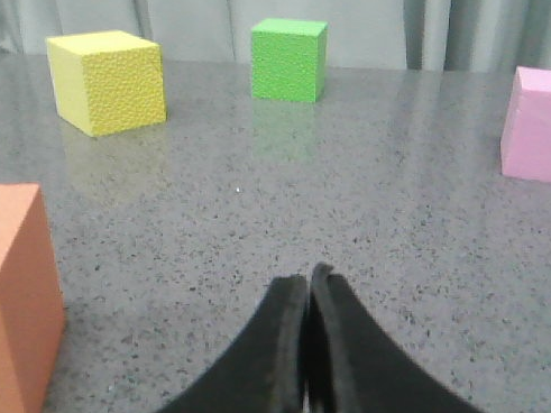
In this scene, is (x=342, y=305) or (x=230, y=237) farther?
(x=230, y=237)

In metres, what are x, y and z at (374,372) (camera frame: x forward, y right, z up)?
(0.078, 0.014, -0.023)

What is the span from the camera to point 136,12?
61.7cm

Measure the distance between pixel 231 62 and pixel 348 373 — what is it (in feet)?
1.90

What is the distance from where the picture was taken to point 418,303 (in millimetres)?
242

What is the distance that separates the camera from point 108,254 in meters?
0.28

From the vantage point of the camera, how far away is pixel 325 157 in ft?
1.26

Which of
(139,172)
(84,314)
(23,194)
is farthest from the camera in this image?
(139,172)

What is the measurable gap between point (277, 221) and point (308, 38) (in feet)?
0.74

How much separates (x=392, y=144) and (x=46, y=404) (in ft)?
0.96

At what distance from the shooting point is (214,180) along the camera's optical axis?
1.144ft

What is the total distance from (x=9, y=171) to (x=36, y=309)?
7.75 inches

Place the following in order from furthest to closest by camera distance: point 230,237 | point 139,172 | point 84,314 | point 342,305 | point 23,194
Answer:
point 139,172, point 230,237, point 84,314, point 23,194, point 342,305

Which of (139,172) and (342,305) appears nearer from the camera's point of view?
(342,305)

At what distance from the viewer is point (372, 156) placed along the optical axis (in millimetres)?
387

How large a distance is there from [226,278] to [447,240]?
11.9 centimetres

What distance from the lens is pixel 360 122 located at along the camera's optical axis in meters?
0.45

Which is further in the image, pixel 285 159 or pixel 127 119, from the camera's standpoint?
pixel 127 119

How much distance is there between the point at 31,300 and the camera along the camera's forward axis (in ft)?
0.61

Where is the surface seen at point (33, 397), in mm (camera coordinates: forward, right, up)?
(184, -77, -61)

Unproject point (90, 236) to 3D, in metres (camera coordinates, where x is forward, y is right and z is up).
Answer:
(0.291, -0.095, -0.015)

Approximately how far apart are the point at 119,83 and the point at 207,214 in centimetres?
15.3

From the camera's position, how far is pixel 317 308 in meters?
0.11
